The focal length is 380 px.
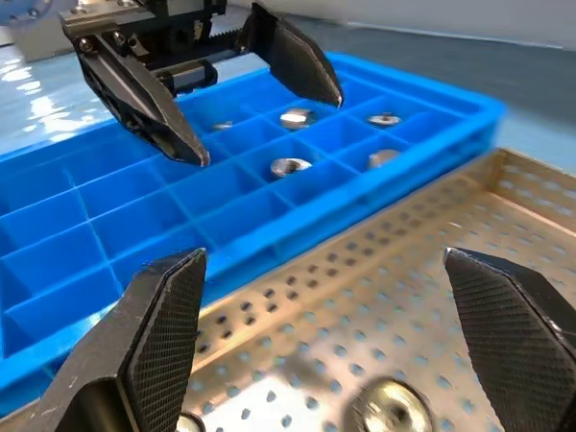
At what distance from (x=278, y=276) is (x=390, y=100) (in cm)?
22.6

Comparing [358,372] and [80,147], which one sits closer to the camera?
[358,372]

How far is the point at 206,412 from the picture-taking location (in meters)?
0.176

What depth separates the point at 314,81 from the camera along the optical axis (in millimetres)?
183

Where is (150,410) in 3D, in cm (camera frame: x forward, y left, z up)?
(6.3, 2.3, -3.3)

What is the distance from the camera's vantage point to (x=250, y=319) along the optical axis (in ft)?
0.657

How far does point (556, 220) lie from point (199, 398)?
25.3cm

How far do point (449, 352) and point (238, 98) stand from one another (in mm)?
281

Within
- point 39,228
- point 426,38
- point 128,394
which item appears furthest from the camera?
point 426,38

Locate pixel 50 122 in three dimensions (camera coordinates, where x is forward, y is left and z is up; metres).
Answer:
(0.499, 0.322, 0.127)

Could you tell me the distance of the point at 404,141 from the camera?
0.929 ft

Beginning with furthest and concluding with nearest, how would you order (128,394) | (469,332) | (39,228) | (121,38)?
(39,228) → (121,38) → (469,332) → (128,394)

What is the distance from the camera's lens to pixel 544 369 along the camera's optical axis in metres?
0.064

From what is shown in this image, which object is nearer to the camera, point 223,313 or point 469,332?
point 469,332

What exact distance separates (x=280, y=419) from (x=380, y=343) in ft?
0.214

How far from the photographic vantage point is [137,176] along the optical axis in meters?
0.286

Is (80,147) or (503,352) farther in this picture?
(80,147)

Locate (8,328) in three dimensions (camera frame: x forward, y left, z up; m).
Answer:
(0.176, 0.135, -0.055)

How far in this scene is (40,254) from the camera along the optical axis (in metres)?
0.224

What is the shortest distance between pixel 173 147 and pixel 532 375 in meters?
0.135

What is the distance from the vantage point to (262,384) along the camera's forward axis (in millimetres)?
186

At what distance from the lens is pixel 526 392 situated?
0.069 metres
